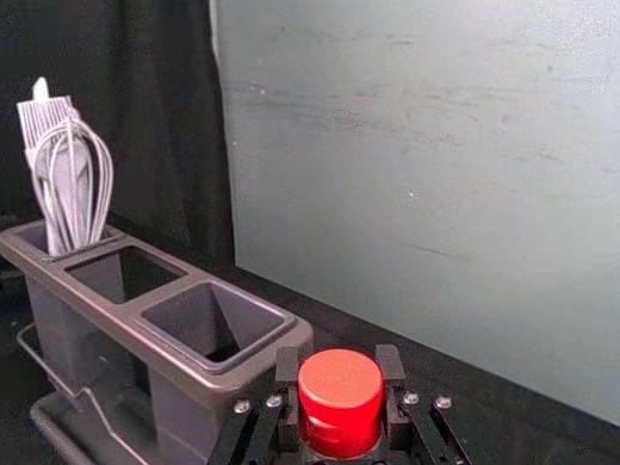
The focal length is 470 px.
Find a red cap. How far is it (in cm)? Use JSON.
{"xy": [339, 380], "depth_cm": 13.9}
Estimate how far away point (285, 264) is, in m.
0.989
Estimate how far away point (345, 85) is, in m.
0.784
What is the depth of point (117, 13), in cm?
84.4
